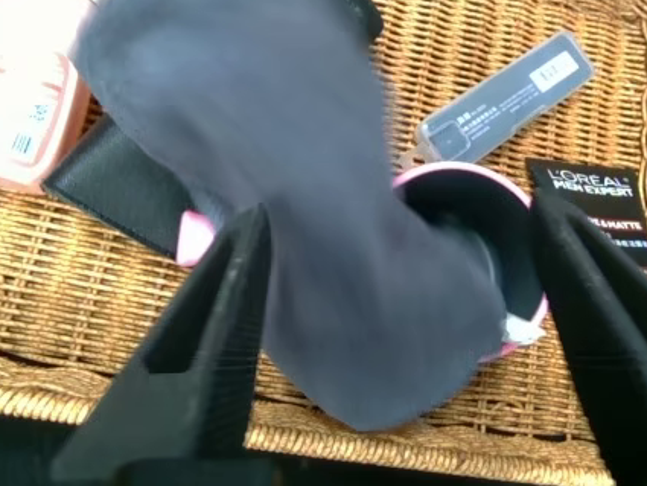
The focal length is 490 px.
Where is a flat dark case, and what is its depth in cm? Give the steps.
Position in the image: (110, 188)
Endpoints: (73, 150), (177, 239)
Size in the image = √((177 − 73)² + (239 − 150)²) = 137 px
Physical size ≈ 5.7 cm
Distance = focal length × physical size ÷ size in the image = 490 × 5.7 ÷ 137 = 20.4 cm
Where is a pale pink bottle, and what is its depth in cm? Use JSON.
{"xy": [12, 83], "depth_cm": 21.7}
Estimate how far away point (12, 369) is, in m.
0.196
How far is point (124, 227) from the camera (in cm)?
20.5
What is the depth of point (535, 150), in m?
0.298
